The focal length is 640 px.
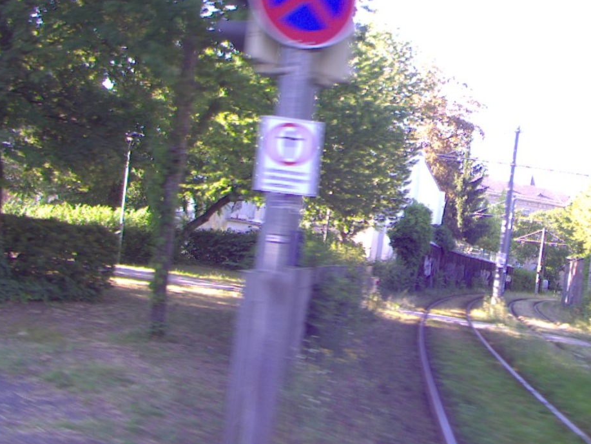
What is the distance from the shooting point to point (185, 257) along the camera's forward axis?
30018mm

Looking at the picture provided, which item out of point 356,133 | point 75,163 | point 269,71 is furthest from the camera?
point 356,133

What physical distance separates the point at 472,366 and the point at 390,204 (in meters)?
15.6

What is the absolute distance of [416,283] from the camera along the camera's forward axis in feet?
103

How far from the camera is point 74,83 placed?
1025 cm

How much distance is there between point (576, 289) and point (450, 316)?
12.9 metres

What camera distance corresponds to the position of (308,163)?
11.9 feet

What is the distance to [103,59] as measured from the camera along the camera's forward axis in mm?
10561

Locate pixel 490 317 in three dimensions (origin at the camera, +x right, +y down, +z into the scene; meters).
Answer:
(6.43, 3.04, 20.17)

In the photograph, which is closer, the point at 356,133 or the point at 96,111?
the point at 96,111

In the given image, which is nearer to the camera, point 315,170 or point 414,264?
point 315,170

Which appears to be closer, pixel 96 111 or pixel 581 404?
pixel 581 404

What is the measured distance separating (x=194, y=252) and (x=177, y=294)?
18413mm

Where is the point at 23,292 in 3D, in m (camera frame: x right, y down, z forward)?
(-3.92, 1.02, 10.32)

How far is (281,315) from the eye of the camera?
3573 millimetres

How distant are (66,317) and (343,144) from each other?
8837mm

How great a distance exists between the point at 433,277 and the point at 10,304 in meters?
32.9

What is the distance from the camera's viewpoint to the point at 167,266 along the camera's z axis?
8.45 m

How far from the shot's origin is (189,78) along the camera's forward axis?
26.8 feet

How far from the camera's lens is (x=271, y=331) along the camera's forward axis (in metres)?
3.55

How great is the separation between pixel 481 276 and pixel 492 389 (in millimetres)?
53296

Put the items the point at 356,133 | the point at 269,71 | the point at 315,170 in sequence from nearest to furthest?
the point at 315,170 < the point at 269,71 < the point at 356,133

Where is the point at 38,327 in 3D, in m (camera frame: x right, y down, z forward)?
(-3.10, 1.28, 8.57)
